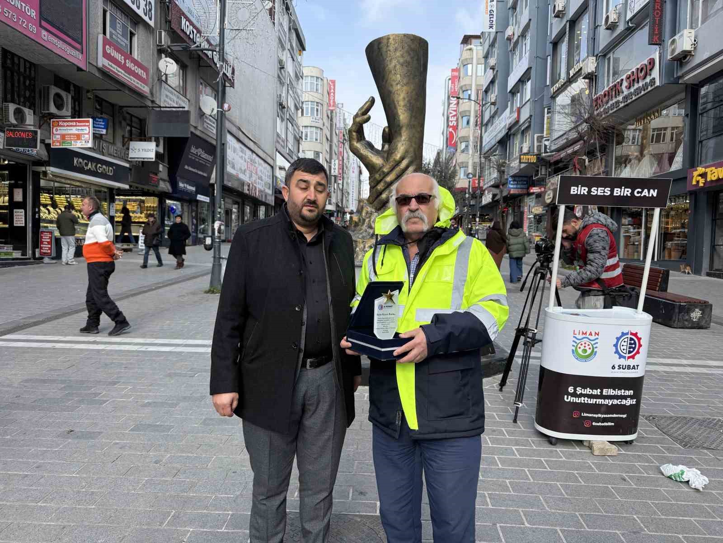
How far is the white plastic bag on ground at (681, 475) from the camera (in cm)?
356.1
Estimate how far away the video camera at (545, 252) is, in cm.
502.7
